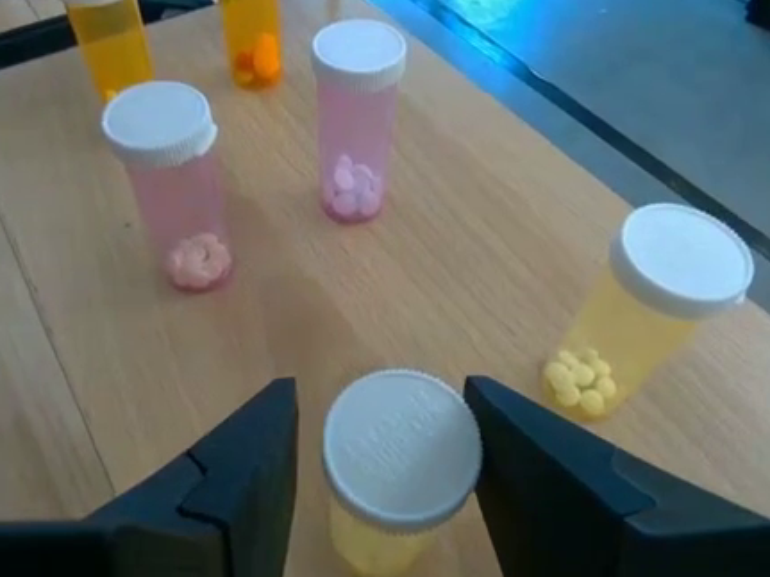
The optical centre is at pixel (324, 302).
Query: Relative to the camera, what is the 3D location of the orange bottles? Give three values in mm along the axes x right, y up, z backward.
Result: (-75, 91, -199)
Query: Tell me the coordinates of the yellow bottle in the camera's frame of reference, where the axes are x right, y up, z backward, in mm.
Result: (10, -26, -88)
